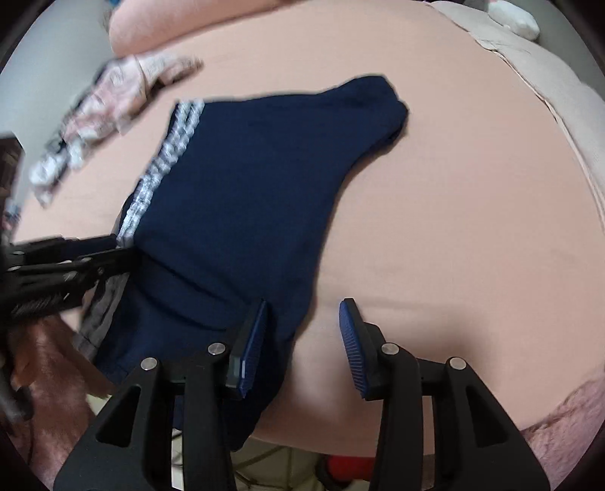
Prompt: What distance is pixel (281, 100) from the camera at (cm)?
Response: 21.0

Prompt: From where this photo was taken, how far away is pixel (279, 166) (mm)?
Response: 181

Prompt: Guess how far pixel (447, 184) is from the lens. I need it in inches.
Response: 6.6

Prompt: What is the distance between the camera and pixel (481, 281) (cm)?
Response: 13.4

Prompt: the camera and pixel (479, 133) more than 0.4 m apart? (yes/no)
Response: no

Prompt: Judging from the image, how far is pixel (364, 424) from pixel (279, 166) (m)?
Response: 0.201

